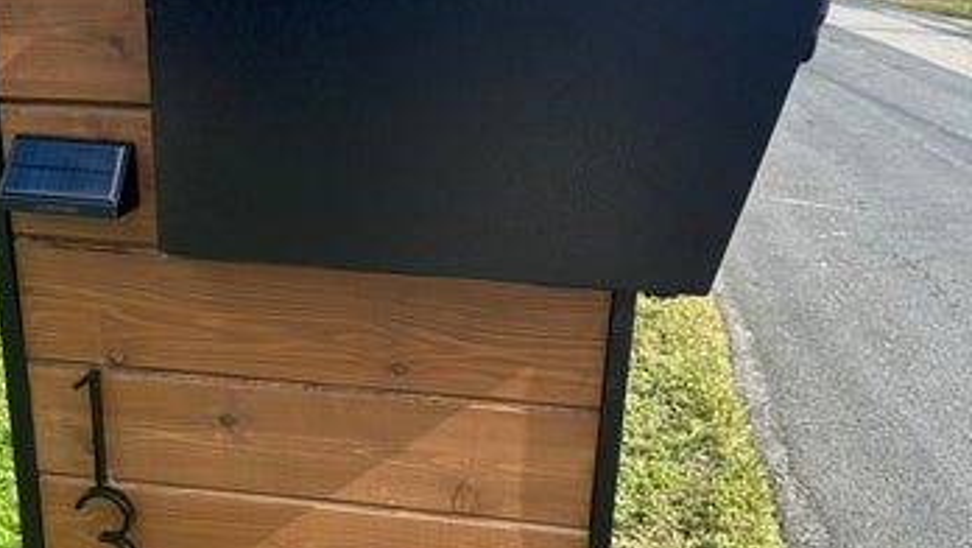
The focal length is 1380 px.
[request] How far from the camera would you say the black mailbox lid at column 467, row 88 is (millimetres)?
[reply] 1093
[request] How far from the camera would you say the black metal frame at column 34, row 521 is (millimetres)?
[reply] 1410
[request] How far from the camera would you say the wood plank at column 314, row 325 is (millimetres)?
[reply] 1286
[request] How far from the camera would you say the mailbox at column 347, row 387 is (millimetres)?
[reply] 1299
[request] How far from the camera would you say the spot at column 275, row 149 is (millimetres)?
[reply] 1146
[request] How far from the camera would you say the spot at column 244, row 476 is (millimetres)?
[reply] 1353
